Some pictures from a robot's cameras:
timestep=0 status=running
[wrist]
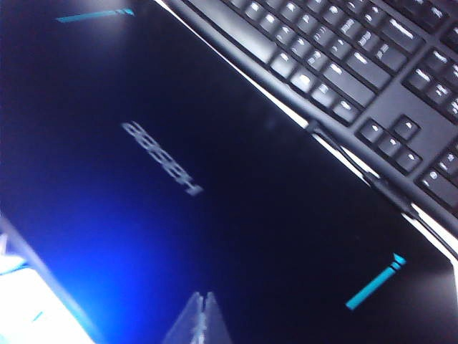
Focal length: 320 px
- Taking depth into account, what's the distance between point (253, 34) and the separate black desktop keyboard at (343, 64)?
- 88 mm.
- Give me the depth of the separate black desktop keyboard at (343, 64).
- 290 mm.
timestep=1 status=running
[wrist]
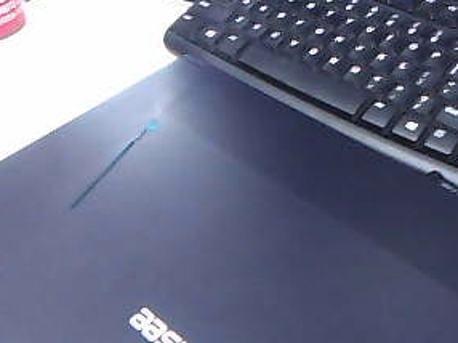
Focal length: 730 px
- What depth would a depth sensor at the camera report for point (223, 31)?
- 557 mm.
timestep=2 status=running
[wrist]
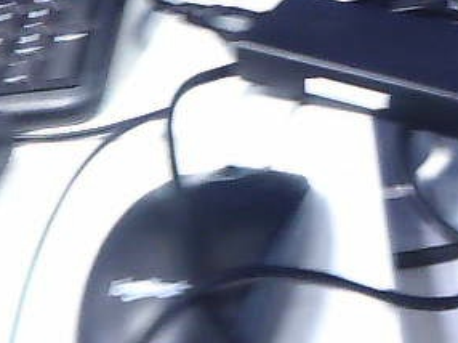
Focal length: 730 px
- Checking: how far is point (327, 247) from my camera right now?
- 243 mm.
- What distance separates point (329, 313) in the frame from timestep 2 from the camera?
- 213 mm.
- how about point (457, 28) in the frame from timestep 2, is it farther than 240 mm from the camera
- Yes.
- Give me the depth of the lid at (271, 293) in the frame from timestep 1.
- 363 mm.
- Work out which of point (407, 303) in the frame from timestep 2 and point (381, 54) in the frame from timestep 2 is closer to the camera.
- Point (407, 303) in the frame from timestep 2.
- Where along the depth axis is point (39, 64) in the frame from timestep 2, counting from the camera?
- 357 mm.
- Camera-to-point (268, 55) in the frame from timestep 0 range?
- 306 mm.
